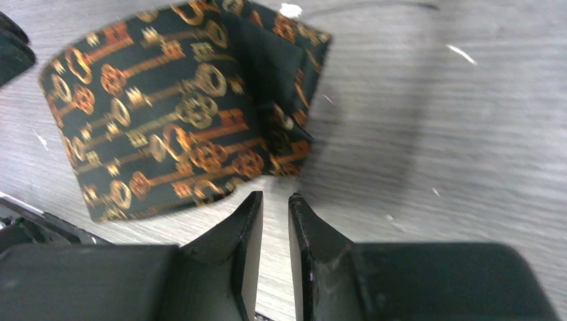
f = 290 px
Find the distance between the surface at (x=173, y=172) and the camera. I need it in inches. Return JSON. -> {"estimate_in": 3.9}
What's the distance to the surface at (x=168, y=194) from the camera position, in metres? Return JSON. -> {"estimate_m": 0.101}
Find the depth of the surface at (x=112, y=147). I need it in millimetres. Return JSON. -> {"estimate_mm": 105}
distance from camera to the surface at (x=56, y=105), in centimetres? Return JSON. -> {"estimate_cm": 11.3}
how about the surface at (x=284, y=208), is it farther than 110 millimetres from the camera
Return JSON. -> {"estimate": true}
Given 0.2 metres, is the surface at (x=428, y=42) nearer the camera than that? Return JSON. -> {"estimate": true}
